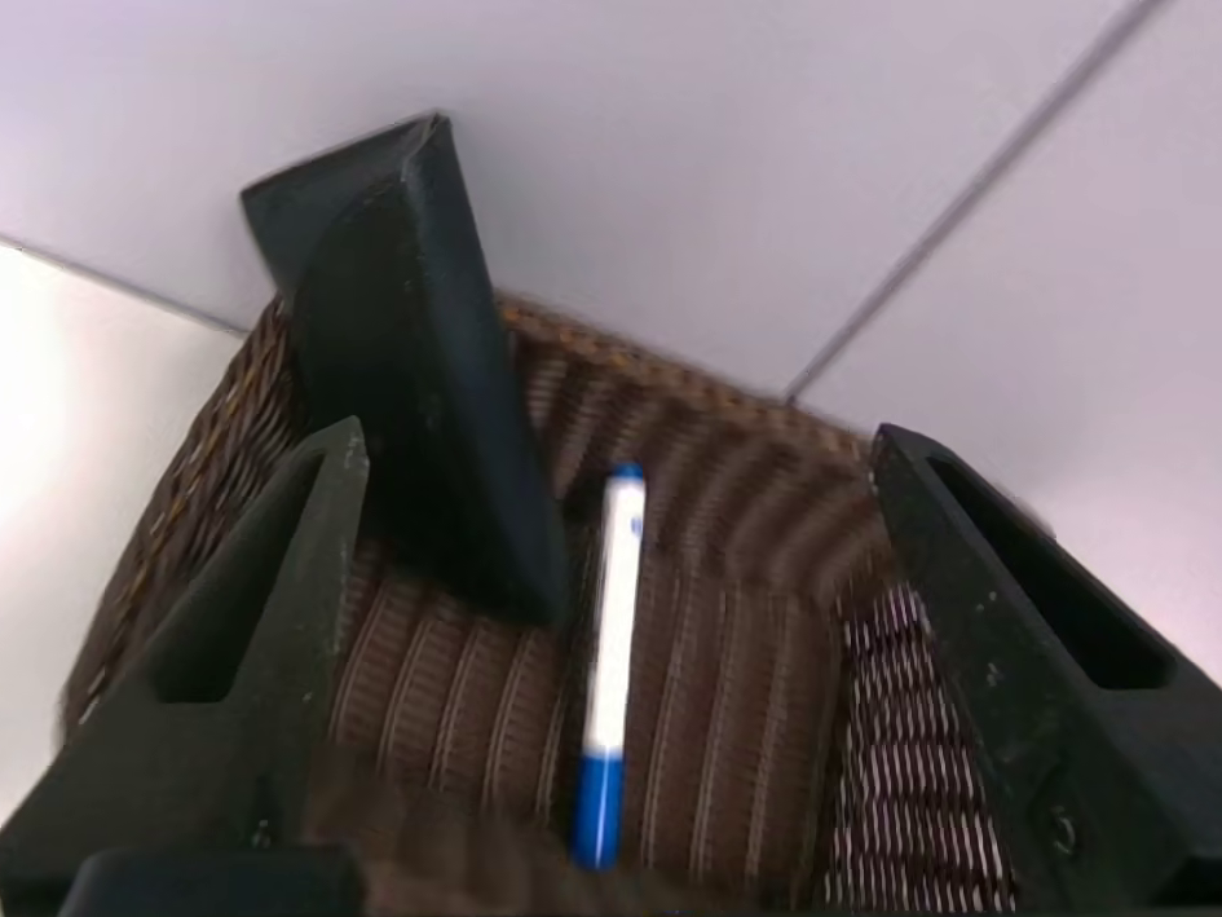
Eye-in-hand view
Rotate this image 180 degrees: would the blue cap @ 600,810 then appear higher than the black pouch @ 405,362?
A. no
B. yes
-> B
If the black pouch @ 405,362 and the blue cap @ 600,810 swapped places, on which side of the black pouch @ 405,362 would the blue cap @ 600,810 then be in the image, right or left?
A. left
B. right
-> A
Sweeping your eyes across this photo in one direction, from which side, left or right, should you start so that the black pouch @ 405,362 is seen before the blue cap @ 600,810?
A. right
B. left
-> B
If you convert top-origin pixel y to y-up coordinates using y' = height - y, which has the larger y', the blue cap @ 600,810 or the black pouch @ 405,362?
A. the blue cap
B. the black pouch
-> B
